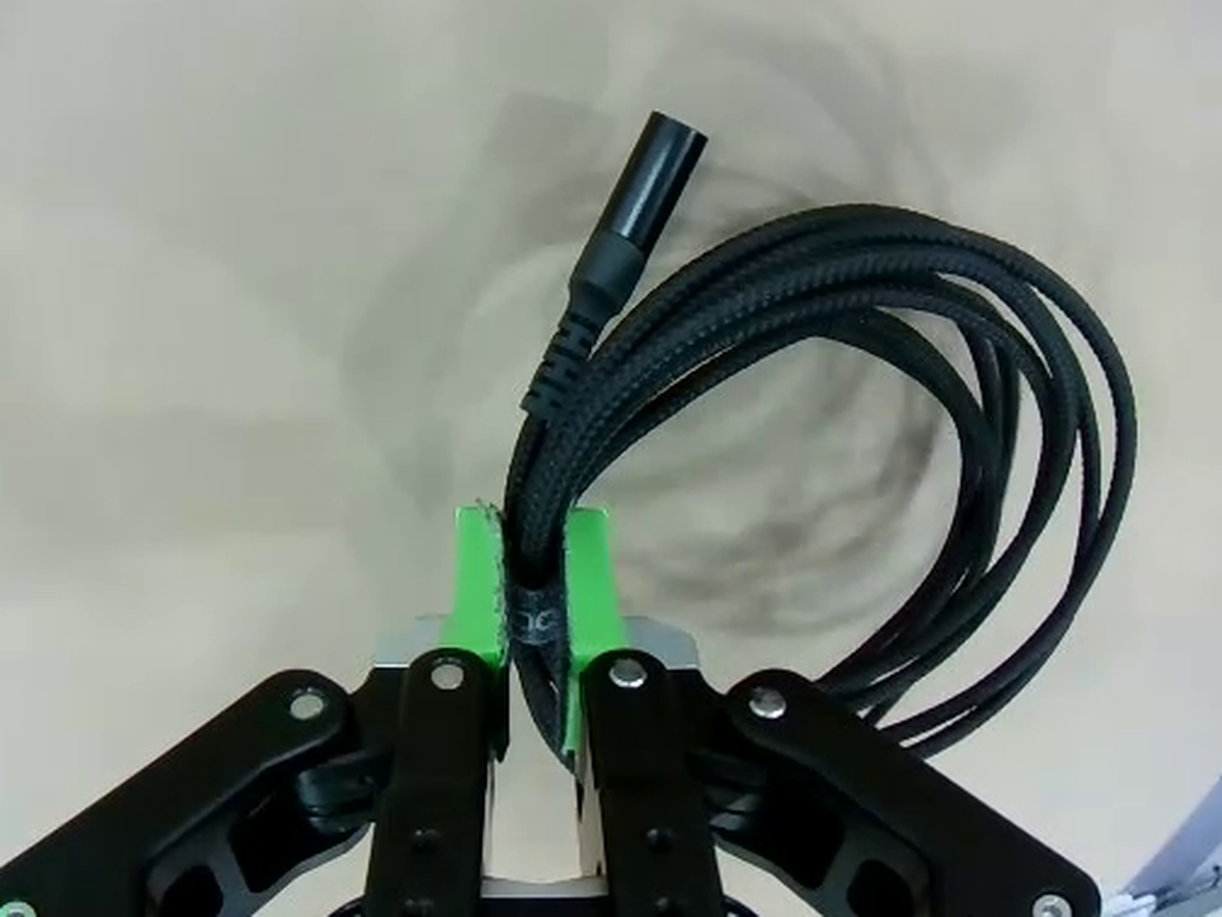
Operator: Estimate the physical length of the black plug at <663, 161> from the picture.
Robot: 0.051 metres
